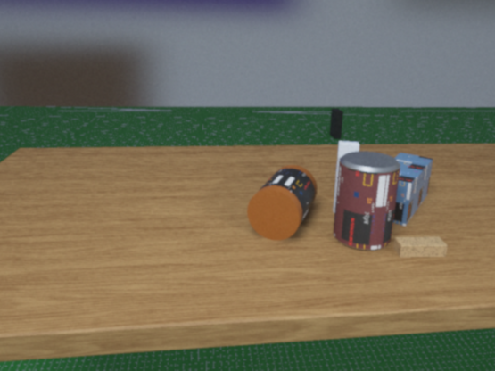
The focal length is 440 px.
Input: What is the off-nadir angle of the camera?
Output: About 68°.
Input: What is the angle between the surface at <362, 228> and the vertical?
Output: About 0°.
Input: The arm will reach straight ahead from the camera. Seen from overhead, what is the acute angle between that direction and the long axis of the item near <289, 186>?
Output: About 20°.
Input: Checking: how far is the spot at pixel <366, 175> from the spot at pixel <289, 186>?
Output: About 0.102 meters.
